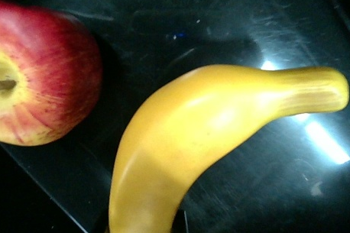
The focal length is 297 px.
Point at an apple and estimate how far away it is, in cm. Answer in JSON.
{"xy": [17, 72], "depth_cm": 11.9}
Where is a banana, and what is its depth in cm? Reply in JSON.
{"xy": [173, 172], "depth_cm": 12.4}
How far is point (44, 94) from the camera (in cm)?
12.1
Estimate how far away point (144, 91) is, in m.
0.181
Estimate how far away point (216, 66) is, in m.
0.122
